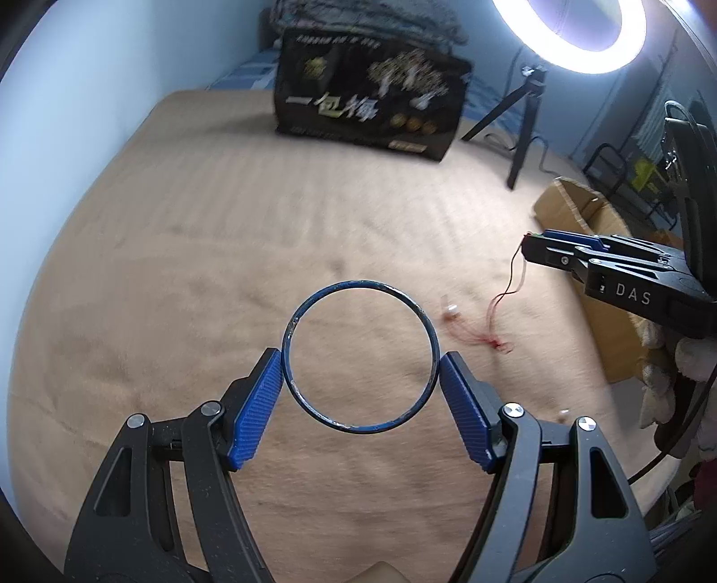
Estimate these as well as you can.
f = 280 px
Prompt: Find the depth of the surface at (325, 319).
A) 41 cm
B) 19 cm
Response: B)

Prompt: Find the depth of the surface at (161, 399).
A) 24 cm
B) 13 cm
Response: B)

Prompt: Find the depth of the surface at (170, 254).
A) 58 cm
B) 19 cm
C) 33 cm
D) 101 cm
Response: B)

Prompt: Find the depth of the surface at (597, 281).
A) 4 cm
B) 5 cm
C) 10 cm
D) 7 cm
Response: C)

